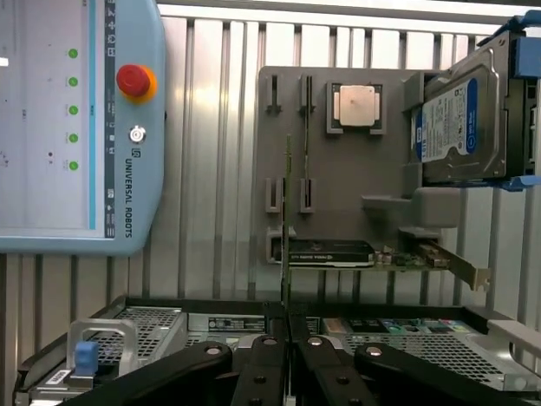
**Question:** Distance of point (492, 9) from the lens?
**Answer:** Point (492, 9) sits about 39.0 centimetres away.

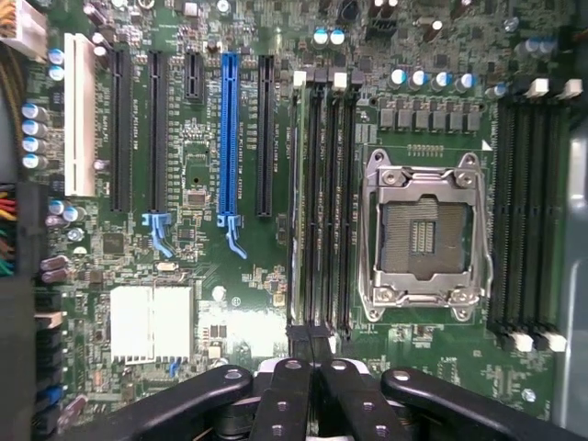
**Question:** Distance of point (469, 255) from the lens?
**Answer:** Point (469, 255) sits about 21.8 centimetres away.

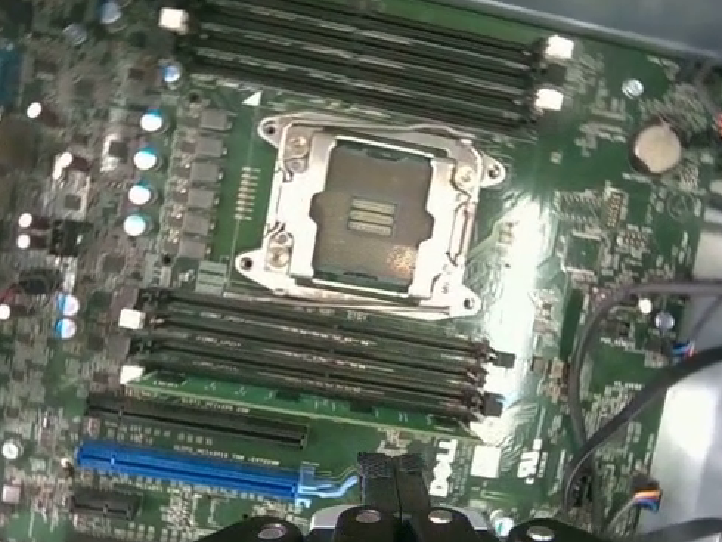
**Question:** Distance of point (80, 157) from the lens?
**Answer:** Point (80, 157) sits about 23.5 centimetres away.

